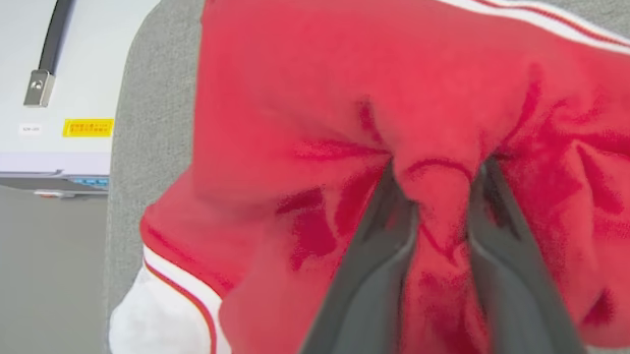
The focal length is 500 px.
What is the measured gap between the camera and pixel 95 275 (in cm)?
81.3

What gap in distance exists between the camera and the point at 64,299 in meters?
0.83

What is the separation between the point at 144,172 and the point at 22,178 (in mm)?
399

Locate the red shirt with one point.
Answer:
(342, 79)

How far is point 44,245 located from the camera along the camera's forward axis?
0.86 meters

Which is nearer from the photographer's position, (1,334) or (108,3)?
(108,3)

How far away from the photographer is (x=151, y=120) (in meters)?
0.35

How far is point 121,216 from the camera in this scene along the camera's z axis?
1.109ft

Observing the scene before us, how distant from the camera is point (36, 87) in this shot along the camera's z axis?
0.64 meters

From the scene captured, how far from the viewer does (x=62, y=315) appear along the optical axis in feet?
2.70

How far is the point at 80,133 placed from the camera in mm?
611

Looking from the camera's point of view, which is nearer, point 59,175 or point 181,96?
point 181,96

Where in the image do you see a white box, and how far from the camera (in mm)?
(68,49), 648 mm

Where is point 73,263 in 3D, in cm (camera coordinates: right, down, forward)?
(-35.2, 12.6, 83.4)

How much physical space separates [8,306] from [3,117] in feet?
1.15

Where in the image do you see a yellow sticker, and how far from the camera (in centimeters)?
[89,127], 60.8 centimeters

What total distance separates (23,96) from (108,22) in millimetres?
129

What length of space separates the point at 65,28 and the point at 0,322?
0.48m

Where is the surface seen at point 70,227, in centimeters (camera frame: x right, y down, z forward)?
(-36.4, 7.3, 84.7)
